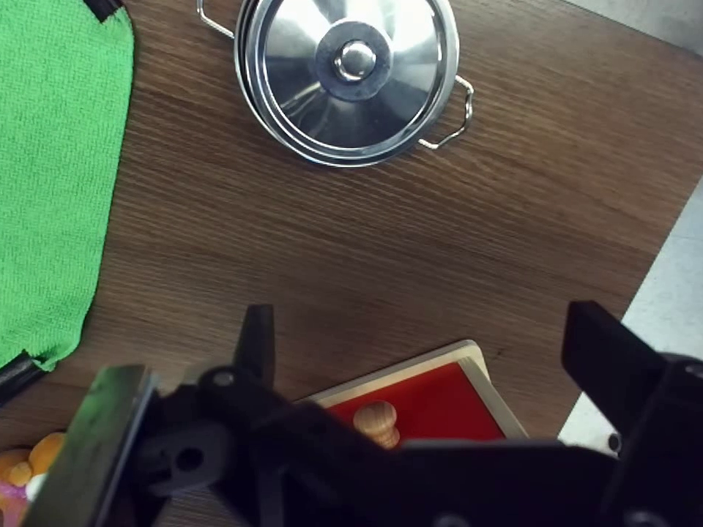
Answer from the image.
As for the surface at column 23, row 99 and the surface at column 634, row 451, the farther away is the surface at column 23, row 99.
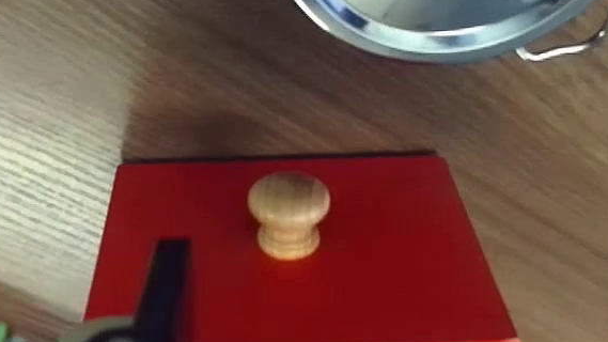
As for the surface at column 354, row 200 and the surface at column 463, row 24, the farther away is the surface at column 354, row 200.
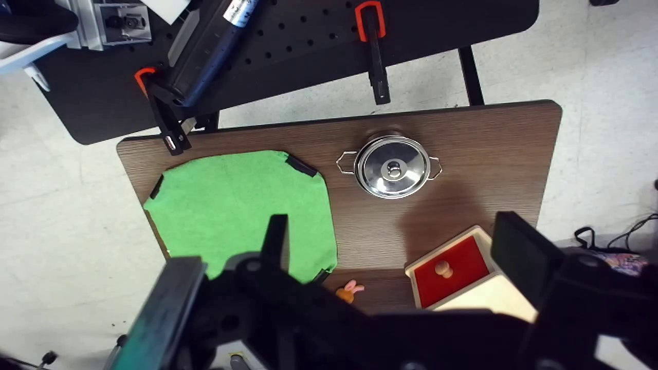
As for the surface at column 163, row 245 and the surface at column 346, row 162, the farther away is the surface at column 163, row 245.
